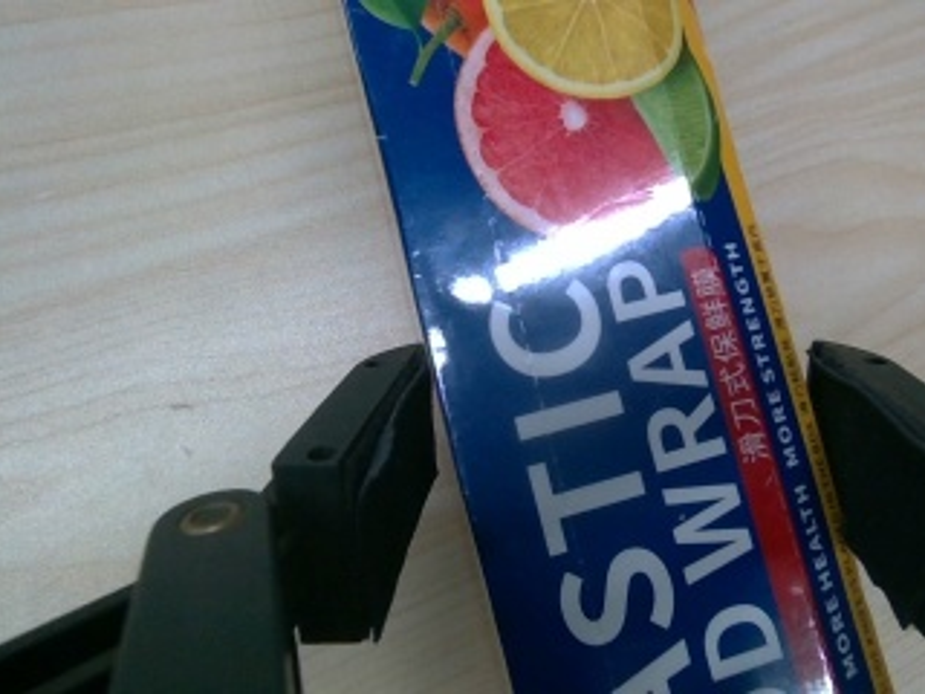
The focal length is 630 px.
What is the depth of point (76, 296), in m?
0.12
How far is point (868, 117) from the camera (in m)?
0.16
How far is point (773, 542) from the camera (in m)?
0.08
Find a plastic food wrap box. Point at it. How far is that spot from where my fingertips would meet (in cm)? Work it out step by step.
Where the fingertips would meet: at (611, 389), depth ≈ 11.4 cm
Plastic food wrap box: at (646, 484), depth ≈ 7.9 cm
Ahead = object depth − fingertip depth = 7.9 − 11.4 = -3.5 cm
Right of the fingertips ≈ 0.1 cm
Down from the fingertips ≈ 1.0 cm
Distance = √(ahead² + right² + down²) = √((-3.5)² + 0.1² + 1.0²) = 3.6 cm
